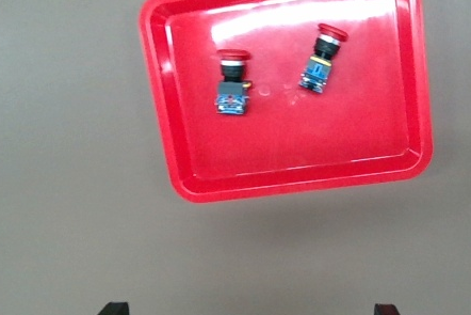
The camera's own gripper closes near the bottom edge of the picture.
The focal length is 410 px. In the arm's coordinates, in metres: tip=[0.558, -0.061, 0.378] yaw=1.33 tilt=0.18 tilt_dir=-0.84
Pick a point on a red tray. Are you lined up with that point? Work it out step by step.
Red tray: at (287, 184)
Where the gripper would land: (301, 135)
Offset right in the image ≈ -0.017 m
Offset up in the image ≈ -0.057 m
Image right, in the arm's axes = (cos(yaw), sin(yaw)) = (cos(1.33), sin(1.33)) = (0.238, 0.971)
Image up, in the arm's axes = (-sin(yaw), cos(yaw)) = (-0.971, 0.238)
Move = offset right × image right + offset up × image up = -0.017 × (0.238, 0.971) + (-0.057) × (-0.971, 0.238) = (0.051, -0.030) m
Target = tip + move = (0.558, -0.061) + (0.051, -0.030) = (0.609, -0.091) m
Distance to move = √(0.051² + (-0.030)²) = 0.059 m
Lined up (within 0.02 m)? 0.059 ≥ 0.02, so no
